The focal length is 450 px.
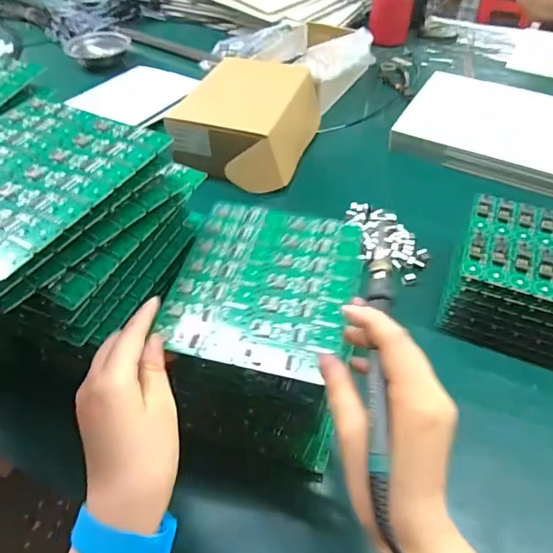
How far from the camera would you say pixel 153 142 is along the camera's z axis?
1.051 ft

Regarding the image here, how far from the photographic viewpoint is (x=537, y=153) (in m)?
0.645

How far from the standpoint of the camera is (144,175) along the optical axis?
12.39 inches

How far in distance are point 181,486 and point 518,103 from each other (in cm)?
72.5

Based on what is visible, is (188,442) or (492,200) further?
(492,200)

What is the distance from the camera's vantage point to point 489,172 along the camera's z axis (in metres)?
0.655

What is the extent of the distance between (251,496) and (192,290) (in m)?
0.181

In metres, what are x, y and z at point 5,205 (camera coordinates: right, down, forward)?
(-0.168, -0.045, 0.279)

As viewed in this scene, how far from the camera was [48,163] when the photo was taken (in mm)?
307

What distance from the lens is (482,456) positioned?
0.404 meters

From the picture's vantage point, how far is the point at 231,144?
627 millimetres

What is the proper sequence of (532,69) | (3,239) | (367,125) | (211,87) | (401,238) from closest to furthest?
1. (3,239)
2. (401,238)
3. (211,87)
4. (367,125)
5. (532,69)

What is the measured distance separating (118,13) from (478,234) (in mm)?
1007

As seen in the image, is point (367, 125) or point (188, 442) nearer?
point (188, 442)

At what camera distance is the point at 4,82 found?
0.394 metres

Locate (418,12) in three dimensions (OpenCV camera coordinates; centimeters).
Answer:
(31.8, -59.4, 96.3)

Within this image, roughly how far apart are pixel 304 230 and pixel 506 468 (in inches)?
10.56

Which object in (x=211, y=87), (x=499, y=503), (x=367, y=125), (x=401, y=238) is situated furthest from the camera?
(x=367, y=125)

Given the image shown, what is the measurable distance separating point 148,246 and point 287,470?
219mm

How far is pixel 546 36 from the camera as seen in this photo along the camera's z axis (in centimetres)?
96.0

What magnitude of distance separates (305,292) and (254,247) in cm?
6.2

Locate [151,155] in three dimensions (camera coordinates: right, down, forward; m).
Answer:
(-0.088, -0.086, 0.313)

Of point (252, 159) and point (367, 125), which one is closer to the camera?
point (252, 159)
